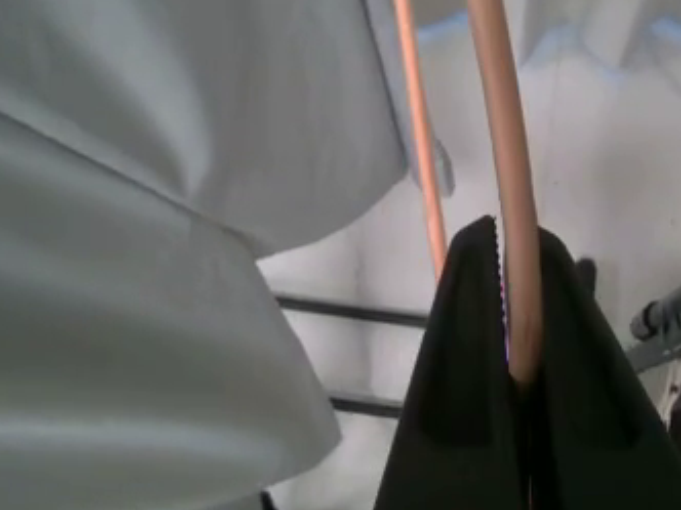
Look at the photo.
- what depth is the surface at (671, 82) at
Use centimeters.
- Looks like 109.7 cm.
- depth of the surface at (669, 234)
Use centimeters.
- The surface at (669, 234) sits about 102.9 cm away.
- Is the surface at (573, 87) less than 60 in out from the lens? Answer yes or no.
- yes
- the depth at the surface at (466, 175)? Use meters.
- Depth: 1.115 m.
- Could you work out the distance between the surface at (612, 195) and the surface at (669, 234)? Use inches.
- It's about 4.5 in.
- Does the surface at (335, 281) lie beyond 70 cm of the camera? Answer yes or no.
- yes
